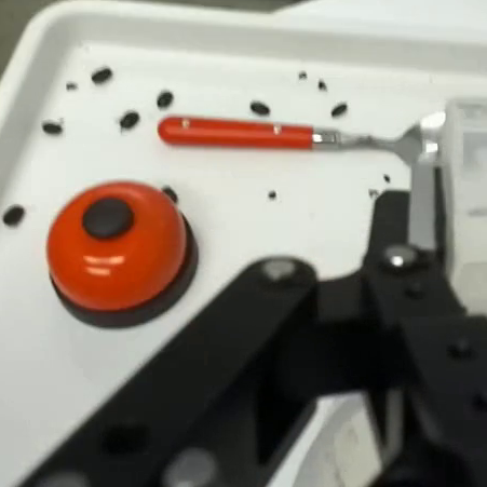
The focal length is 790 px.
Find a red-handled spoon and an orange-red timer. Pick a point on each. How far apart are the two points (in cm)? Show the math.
Red-handled spoon: at (239, 134), depth: about 43.2 cm
Orange-red timer: at (115, 249), depth: about 35.1 cm
Gap across the image: about 6.8 cm
Depth gap = 43.2 - 35.1 = 8.1 cm
Total distance = sqrt(gap across the image^2 + depth gap^2) = sqrt(6.8^2 + 8.1^2) = 10.6 cm
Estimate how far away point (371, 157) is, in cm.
43.4
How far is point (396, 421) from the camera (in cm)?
10.7
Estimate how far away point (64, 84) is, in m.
0.464
